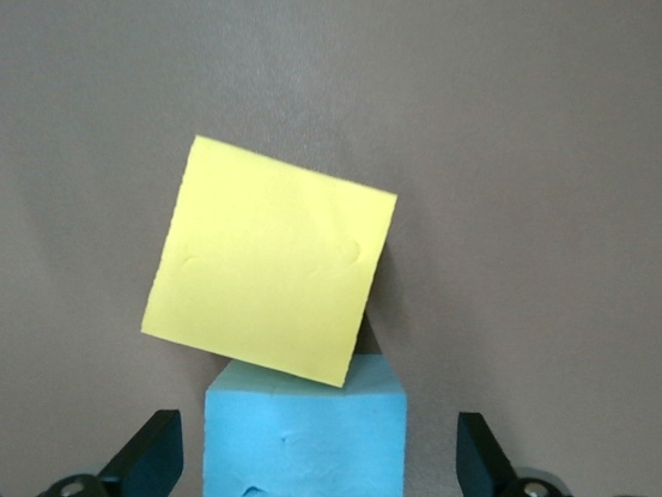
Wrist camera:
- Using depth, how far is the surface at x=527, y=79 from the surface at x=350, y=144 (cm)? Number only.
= 8.3
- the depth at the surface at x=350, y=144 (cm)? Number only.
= 20.0
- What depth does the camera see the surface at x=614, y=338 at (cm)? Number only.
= 19.9
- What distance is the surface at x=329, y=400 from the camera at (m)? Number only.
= 0.138
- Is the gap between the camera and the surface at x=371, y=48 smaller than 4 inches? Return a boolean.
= False
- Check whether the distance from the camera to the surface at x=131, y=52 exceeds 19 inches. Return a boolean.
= False
